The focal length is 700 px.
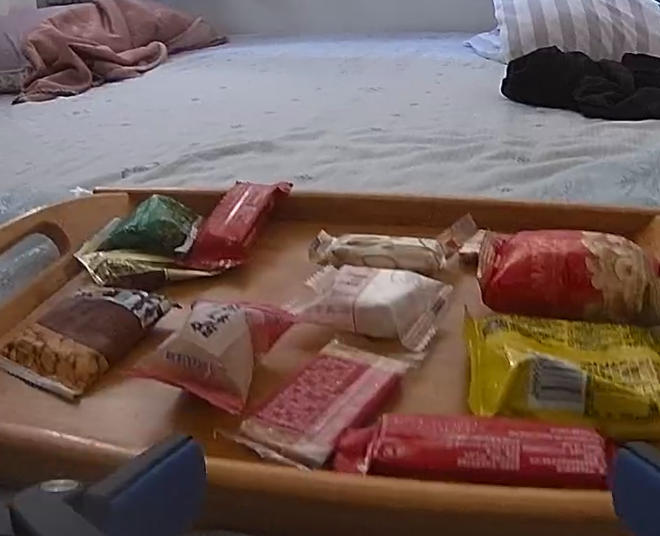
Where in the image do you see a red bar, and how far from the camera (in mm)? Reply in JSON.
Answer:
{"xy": [486, 452], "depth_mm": 187}

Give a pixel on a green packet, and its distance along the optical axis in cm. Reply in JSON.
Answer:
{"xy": [152, 226], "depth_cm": 35.3}

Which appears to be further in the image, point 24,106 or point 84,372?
point 24,106

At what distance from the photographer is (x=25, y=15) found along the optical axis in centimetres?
132.1

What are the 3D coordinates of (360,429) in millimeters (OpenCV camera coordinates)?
(9, 49, 213)

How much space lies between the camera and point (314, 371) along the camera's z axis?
9.79 inches

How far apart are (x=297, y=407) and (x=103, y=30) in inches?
51.99

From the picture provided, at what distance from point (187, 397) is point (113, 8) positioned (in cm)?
137.7

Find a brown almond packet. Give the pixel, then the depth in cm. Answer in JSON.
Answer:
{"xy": [81, 334], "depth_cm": 27.4}

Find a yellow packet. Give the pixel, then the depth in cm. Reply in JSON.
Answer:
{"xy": [575, 377], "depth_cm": 20.9}

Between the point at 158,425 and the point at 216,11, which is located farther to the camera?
the point at 216,11

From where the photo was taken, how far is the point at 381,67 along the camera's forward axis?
3.611 feet

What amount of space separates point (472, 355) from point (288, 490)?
90 millimetres

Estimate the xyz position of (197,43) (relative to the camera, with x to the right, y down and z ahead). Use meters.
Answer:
(-0.321, -0.525, 1.582)

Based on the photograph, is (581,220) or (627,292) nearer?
(627,292)

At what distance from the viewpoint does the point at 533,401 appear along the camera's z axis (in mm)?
213

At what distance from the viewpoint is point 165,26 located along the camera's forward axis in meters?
1.492

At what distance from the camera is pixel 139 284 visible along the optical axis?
331 millimetres

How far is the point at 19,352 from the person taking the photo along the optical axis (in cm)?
27.1

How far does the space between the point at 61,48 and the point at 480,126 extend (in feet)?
2.721

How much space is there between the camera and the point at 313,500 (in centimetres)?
17.6
